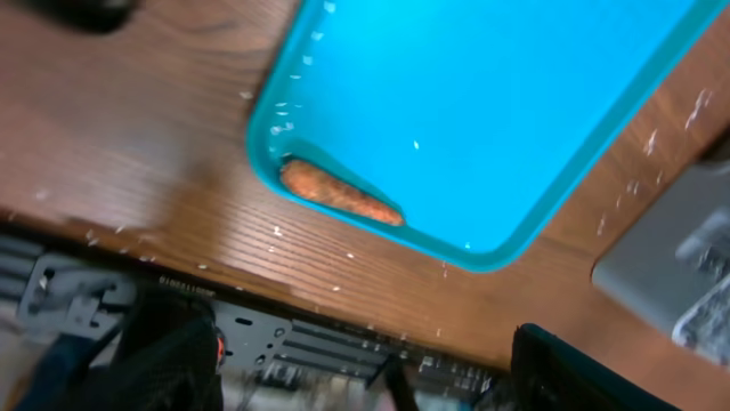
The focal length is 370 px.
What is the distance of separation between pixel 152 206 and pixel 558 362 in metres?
0.296

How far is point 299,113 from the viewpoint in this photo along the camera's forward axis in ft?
0.913

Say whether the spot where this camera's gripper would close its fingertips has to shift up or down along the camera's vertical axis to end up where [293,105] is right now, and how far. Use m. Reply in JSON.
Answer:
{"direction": "up", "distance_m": 0.108}

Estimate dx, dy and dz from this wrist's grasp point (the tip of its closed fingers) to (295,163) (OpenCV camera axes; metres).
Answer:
(-0.051, -0.065, 0.180)

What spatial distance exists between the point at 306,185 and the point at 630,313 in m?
0.530

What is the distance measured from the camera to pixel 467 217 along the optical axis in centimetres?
36.9

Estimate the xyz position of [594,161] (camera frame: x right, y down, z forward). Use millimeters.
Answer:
(222, -44, 357)

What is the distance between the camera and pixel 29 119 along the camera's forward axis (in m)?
0.239

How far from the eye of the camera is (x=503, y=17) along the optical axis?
283 mm

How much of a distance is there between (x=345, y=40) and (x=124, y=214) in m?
0.212

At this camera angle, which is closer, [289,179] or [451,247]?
[289,179]

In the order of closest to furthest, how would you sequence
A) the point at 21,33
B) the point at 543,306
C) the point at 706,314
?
1. the point at 21,33
2. the point at 706,314
3. the point at 543,306

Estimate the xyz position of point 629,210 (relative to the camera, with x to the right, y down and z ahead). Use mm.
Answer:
(308, 5, 429)

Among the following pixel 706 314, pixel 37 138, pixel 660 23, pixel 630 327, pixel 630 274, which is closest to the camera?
pixel 37 138

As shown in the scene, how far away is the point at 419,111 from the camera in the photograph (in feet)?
0.992

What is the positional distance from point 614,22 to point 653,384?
2.200ft

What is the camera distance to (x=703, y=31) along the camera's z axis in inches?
12.52

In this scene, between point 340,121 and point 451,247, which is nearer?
point 340,121

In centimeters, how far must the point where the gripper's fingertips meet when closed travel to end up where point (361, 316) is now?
31.8

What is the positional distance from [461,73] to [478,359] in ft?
1.229

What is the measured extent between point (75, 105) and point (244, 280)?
0.607ft

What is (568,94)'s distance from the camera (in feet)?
1.085

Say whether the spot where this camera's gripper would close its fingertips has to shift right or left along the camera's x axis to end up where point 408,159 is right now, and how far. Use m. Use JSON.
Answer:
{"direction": "right", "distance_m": 0.038}

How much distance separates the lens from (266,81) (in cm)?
26.5

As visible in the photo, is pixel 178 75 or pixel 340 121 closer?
pixel 178 75

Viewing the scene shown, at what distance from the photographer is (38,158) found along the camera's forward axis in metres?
0.251

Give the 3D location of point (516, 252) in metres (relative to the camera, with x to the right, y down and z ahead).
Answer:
(0.159, 0.049, 0.390)
